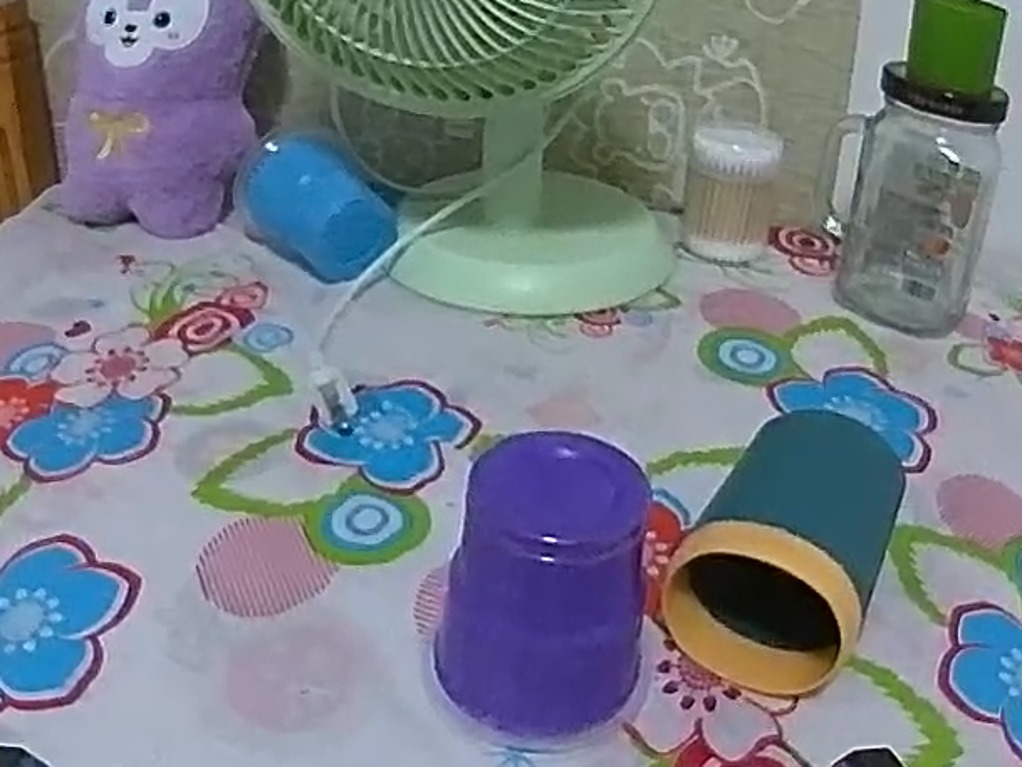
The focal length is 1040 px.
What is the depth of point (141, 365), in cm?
50.2
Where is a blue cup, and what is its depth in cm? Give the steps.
Pixel: (307, 197)
Edges: (272, 247), (354, 165)
Apparent size = √((354 − 272)² + (247 − 165)²) = 116 px
Real size ≈ 6.6 cm
Depth = focal length × real size / apparent size = 1040 × 6.6 / 116 = 59.2 cm
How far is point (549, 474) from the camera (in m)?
0.298
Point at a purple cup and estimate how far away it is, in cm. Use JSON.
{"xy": [549, 584], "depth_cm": 28.4}
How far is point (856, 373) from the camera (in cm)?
49.9
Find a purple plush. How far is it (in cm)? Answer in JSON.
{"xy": [158, 130], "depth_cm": 59.3}
